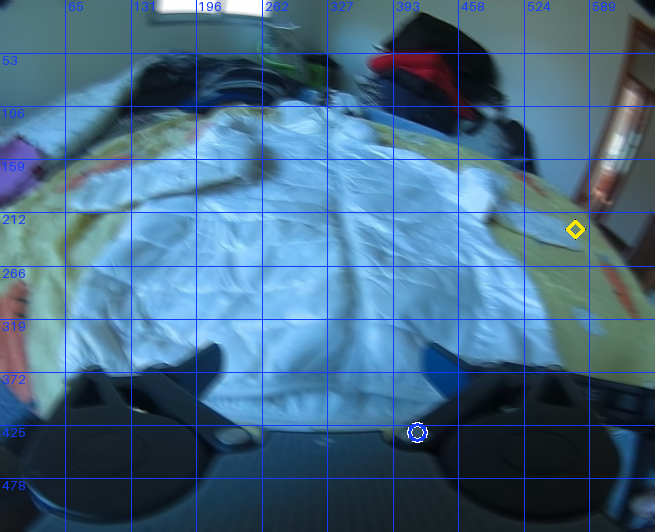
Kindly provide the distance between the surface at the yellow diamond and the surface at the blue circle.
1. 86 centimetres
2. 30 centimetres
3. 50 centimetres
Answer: 1.
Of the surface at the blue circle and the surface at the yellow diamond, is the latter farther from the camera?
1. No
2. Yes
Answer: 2.
